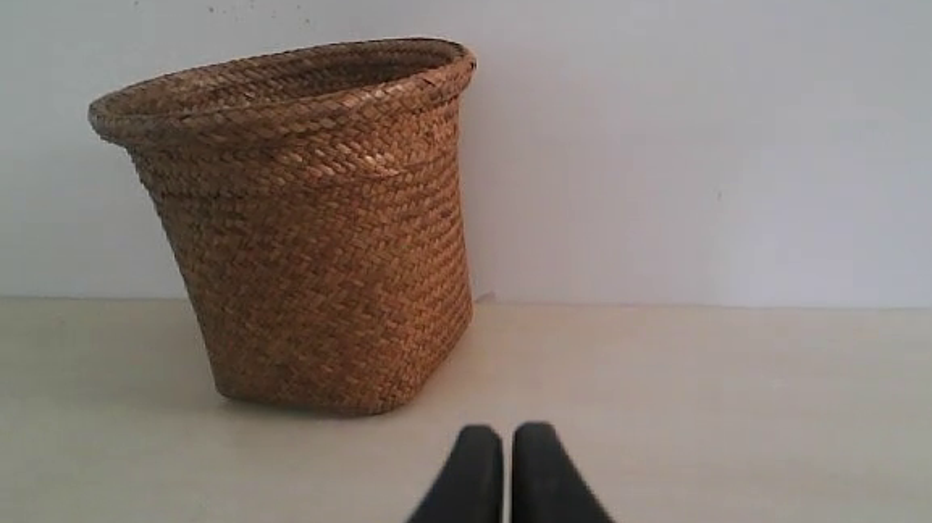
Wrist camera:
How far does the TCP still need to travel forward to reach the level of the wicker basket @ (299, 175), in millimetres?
377 millimetres along the approach axis.
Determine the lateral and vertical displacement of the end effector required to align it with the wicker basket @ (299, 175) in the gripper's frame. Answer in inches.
Move 5.0 inches left and 1.8 inches down.
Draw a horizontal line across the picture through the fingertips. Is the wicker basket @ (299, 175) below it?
No.
